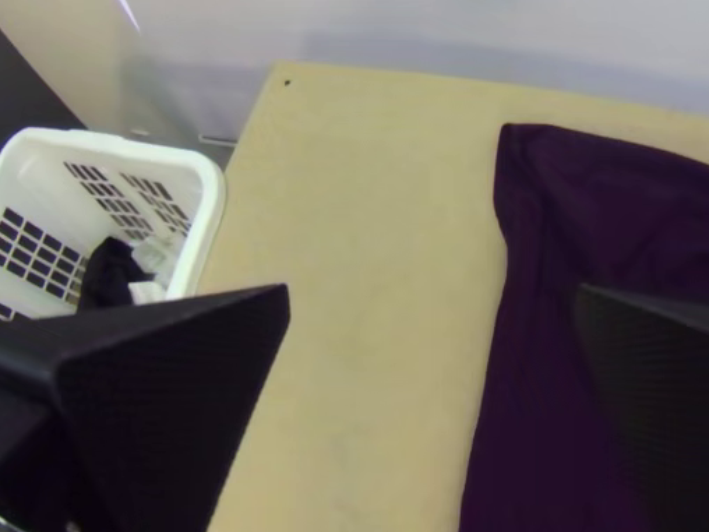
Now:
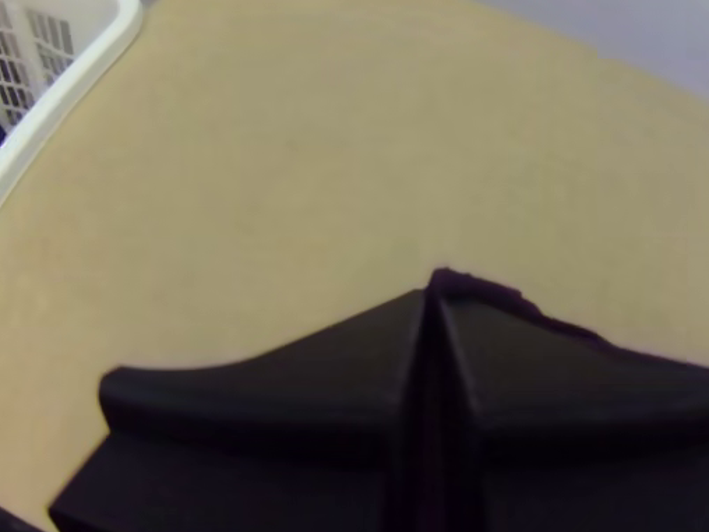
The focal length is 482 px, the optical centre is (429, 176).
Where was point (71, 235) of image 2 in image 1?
hidden
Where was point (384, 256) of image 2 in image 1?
[451, 360]
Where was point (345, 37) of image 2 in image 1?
[393, 163]
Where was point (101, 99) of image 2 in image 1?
[218, 268]
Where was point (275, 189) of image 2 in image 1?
[366, 322]
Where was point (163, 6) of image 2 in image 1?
[237, 163]
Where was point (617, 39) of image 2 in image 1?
[648, 54]
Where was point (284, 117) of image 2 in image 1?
[360, 259]
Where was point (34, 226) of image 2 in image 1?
hidden
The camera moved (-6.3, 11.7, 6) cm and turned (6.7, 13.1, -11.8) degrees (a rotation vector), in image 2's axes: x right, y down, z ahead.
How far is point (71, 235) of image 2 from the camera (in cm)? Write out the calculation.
Match in image 1: hidden, so can't triangulate
Estimated depth ≈ 19.4 cm
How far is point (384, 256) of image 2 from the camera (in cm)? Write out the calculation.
Match in image 1: (451, 360)
Lens distortion: too large to triangulate
Estimated depth ≈ 23.2 cm
